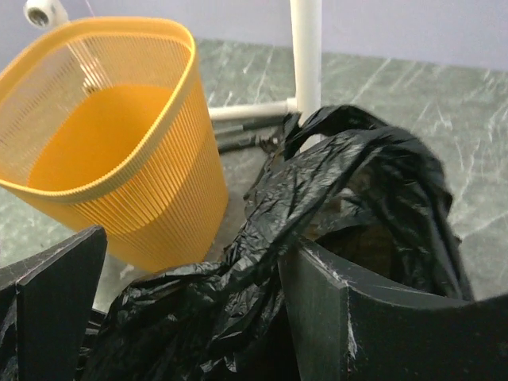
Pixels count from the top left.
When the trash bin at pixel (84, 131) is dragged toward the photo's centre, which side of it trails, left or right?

left

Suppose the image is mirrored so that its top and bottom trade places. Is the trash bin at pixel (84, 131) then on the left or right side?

left

